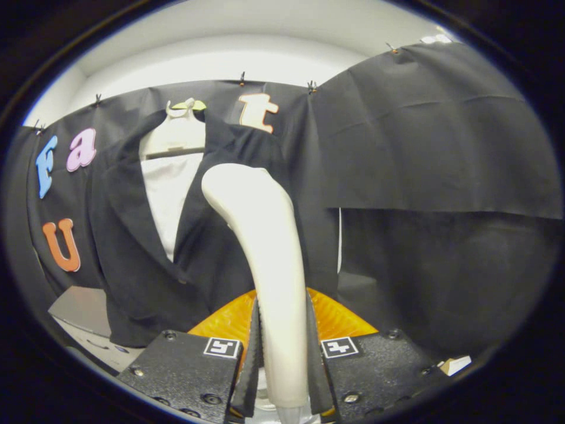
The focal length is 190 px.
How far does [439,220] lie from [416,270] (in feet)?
0.754

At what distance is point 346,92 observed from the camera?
2.005 feet

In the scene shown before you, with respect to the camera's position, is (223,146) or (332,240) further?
(332,240)

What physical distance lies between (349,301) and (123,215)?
105.7 centimetres

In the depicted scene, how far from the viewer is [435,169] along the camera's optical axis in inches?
14.15

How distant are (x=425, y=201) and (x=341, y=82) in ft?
2.252

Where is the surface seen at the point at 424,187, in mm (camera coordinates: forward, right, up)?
(406, 388, 79)

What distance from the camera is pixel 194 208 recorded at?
263 mm

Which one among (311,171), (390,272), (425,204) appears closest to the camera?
(425,204)

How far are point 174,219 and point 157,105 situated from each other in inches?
29.12

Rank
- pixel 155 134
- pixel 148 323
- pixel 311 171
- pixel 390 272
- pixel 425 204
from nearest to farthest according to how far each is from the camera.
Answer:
pixel 148 323 < pixel 155 134 < pixel 425 204 < pixel 390 272 < pixel 311 171

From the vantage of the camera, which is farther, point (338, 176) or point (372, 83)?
point (338, 176)

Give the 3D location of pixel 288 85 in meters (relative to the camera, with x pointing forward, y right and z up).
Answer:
(0.853, 0.028, 0.834)

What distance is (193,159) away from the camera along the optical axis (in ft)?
0.932

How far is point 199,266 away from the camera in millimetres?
269

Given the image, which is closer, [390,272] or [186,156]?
[186,156]

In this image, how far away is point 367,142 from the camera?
588 mm

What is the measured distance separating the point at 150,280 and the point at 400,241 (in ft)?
2.435

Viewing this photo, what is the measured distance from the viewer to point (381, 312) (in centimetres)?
68.3

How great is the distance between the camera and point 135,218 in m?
0.222

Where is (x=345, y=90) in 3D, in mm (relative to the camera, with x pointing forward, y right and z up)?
(616, 269, 603)

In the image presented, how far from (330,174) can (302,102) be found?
0.539 meters

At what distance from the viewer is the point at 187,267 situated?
10.30 inches
